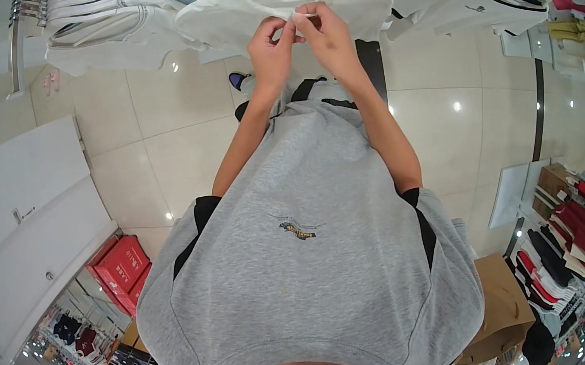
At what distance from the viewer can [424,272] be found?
0.203 metres

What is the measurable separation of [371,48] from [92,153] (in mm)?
2372

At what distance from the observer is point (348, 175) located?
319 millimetres

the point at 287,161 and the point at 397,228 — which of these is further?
the point at 287,161

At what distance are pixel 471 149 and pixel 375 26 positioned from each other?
149.8 centimetres

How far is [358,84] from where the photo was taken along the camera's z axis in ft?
1.015

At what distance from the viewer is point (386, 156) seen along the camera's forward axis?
0.374 m

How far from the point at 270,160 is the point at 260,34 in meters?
0.196

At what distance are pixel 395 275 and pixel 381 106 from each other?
0.244m

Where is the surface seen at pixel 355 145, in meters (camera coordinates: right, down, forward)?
(0.107, -0.061, 0.392)

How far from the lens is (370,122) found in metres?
0.350

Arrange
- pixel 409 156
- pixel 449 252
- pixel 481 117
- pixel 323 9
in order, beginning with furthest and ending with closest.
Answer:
pixel 481 117 → pixel 409 156 → pixel 323 9 → pixel 449 252

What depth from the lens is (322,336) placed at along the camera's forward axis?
0.516ft

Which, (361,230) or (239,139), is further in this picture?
(239,139)

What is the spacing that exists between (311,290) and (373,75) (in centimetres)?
138.1

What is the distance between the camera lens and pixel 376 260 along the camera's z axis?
0.666 ft

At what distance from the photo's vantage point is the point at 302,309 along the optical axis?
0.573ft

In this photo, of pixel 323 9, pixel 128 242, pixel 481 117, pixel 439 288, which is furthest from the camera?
pixel 128 242

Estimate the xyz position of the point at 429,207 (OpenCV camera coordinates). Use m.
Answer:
(0.209, 0.038, 0.317)

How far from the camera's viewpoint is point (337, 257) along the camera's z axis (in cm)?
21.5

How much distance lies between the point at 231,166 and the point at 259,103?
0.124 meters

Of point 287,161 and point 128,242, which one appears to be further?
point 128,242

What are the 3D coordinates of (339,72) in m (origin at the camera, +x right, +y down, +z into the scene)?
(0.067, -0.151, 0.300)
